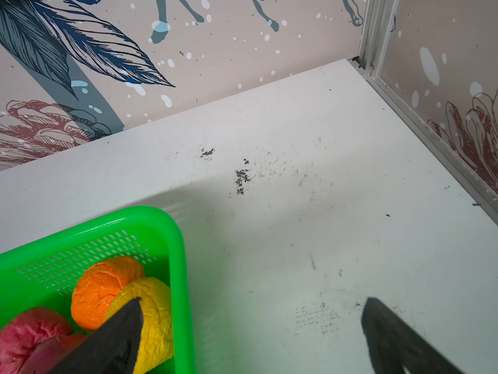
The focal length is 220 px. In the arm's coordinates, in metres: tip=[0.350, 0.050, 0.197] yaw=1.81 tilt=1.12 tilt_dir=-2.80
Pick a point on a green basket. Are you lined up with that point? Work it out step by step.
Green basket: at (30, 277)
Spot straight below the gripper: (289, 341)
Offset right in the image ≈ -0.291 m
Offset up in the image ≈ 0.055 m
Image right, in the arm's axes = (cos(yaw), sin(yaw)) = (cos(1.81), sin(1.81)) = (-0.237, 0.972)
Image up, in the arm's axes = (-sin(yaw), cos(yaw)) = (-0.972, -0.237)
Move = offset right × image right + offset up × image up = -0.291 × (-0.237, 0.972) + 0.055 × (-0.972, -0.237) = (0.016, -0.296) m
Target = tip + move = (0.350, 0.050) + (0.016, -0.296) = (0.366, -0.246) m
Distance to move = √(0.016² + (-0.296)²) = 0.296 m
Lined up (within 0.02 m)? 0.296 ≥ 0.02, so no
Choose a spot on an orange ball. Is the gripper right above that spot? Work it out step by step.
Orange ball: at (110, 274)
Spot straight below the gripper: (289, 341)
Offset right in the image ≈ -0.181 m
Offset up in the image ≈ 0.052 m
Image right, in the arm's axes = (cos(yaw), sin(yaw)) = (cos(1.81), sin(1.81)) = (-0.237, 0.972)
Image up, in the arm's axes = (-sin(yaw), cos(yaw)) = (-0.972, -0.237)
Move = offset right × image right + offset up × image up = -0.181 × (-0.237, 0.972) + 0.052 × (-0.972, -0.237) = (-0.008, -0.188) m
Target = tip + move = (0.350, 0.050) + (-0.008, -0.188) = (0.342, -0.138) m
Distance to move = √((-0.008)² + (-0.188)²) = 0.188 m
Lined up (within 0.02 m)? 0.188 ≥ 0.02, so no
